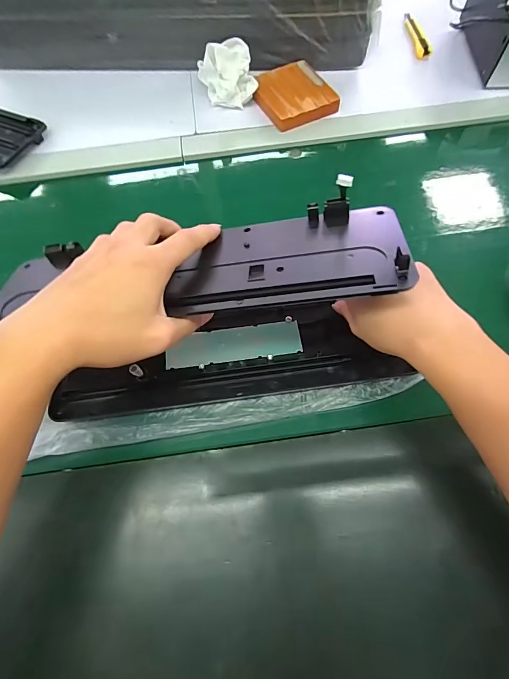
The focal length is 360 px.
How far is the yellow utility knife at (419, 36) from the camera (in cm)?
61.0
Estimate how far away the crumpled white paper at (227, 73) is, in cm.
52.4
